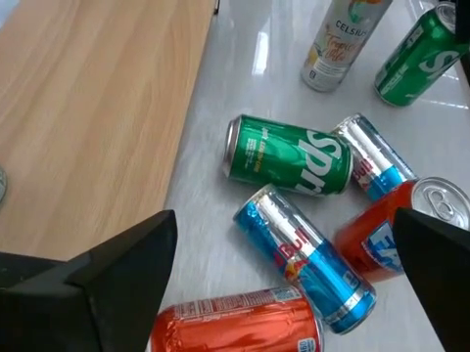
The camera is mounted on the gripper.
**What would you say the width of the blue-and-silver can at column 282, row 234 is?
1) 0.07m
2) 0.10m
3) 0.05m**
3) 0.05m

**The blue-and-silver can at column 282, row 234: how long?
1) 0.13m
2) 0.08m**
1) 0.13m

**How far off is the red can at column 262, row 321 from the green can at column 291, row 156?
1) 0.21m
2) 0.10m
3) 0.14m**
3) 0.14m

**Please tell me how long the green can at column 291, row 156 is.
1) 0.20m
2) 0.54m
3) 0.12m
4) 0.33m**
3) 0.12m

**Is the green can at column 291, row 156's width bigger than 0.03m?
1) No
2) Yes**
2) Yes

